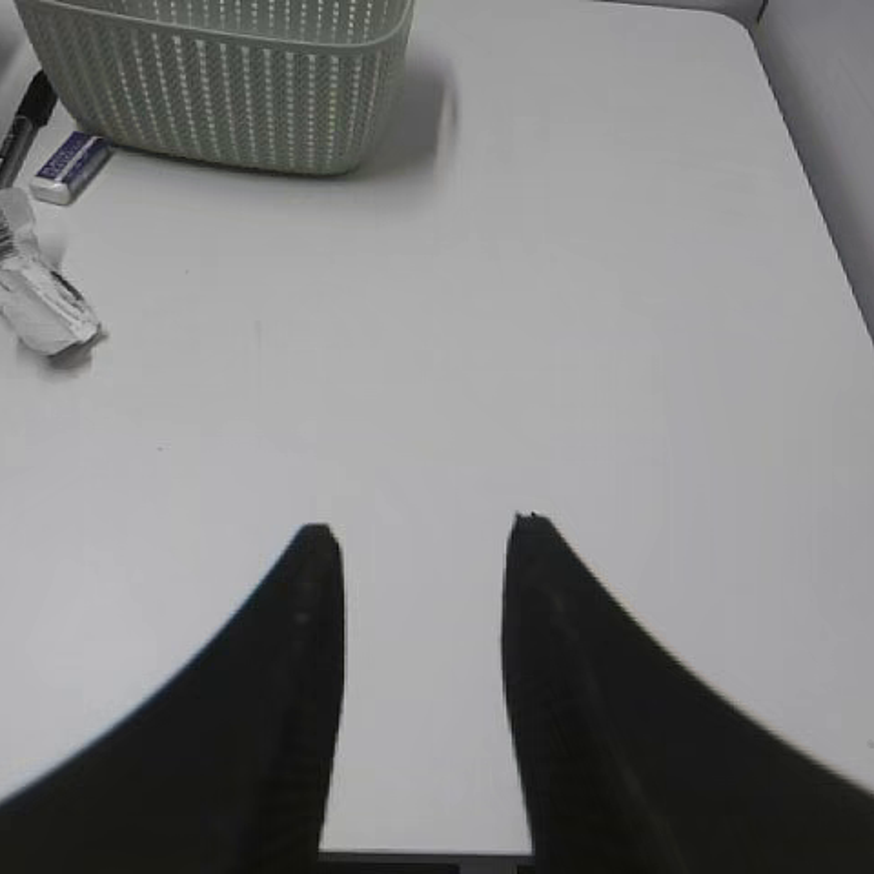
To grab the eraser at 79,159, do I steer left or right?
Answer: Left, judging by the image.
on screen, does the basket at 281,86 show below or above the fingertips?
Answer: In the frame, the basket at 281,86 is above the fingertips.
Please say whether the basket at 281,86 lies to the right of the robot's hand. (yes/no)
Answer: no
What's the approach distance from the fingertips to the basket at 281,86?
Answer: About 38.5 cm along the axis.
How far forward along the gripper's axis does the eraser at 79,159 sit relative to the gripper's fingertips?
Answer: About 40.6 cm.
